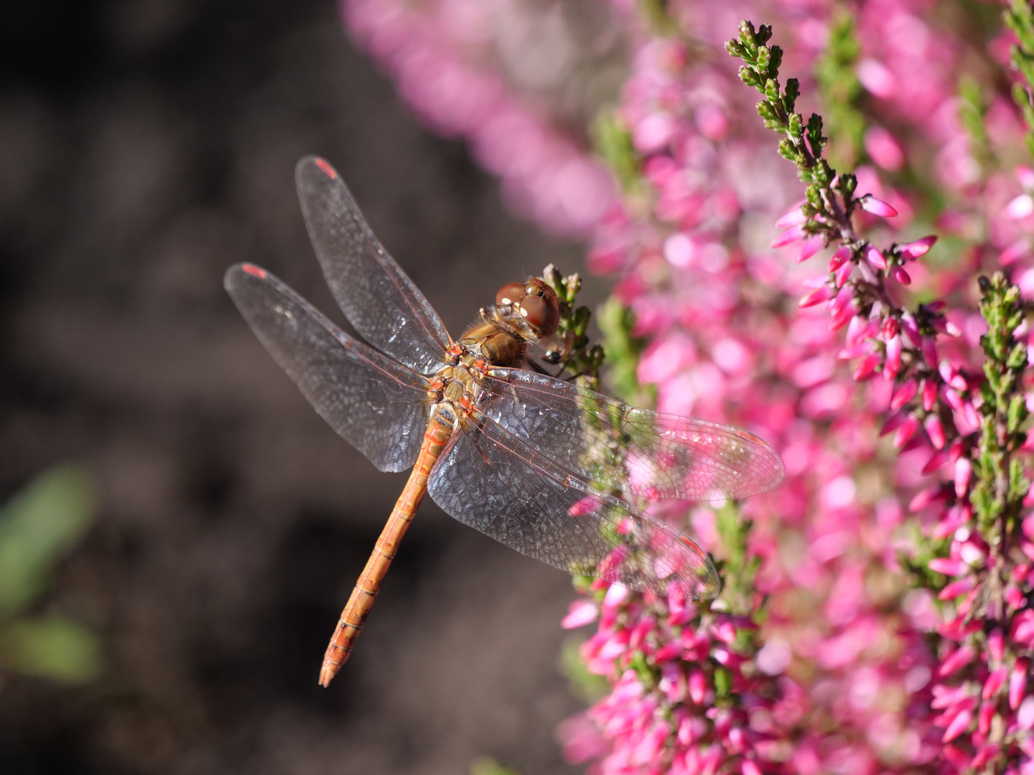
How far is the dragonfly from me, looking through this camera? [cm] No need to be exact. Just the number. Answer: 11
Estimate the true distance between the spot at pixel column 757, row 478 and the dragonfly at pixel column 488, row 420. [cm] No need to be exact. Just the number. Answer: 3
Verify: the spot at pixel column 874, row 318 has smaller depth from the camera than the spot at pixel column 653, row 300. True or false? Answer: true
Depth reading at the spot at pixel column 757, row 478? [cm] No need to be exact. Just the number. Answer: 10
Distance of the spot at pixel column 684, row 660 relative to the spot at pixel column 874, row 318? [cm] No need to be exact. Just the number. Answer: 3
